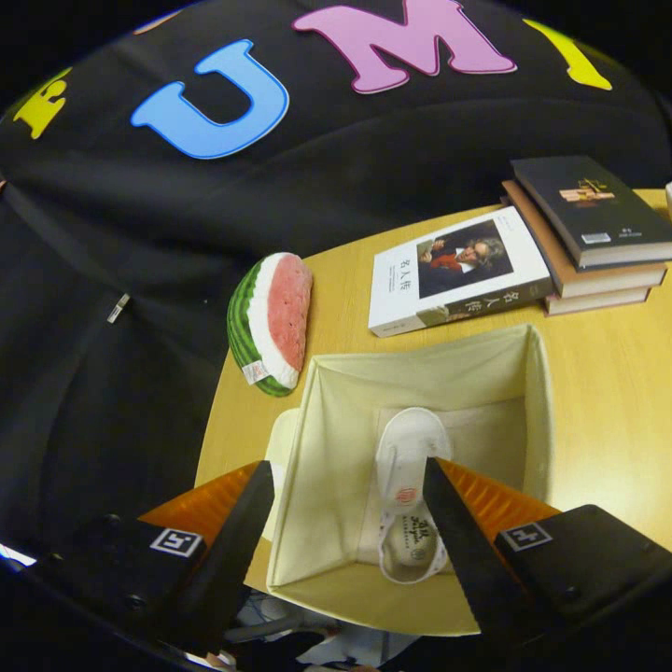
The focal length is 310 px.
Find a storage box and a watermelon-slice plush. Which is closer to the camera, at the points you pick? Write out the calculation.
Storage box: at (476, 379), depth ≈ 26.8 cm
Watermelon-slice plush: at (269, 301), depth ≈ 47.8 cm
Depths: 26.8 < 47.8
Closer to the camera: storage box
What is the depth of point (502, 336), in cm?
20.4
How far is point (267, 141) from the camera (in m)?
0.480
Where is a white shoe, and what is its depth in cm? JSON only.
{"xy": [418, 435], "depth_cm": 32.1}
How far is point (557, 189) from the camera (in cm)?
30.0
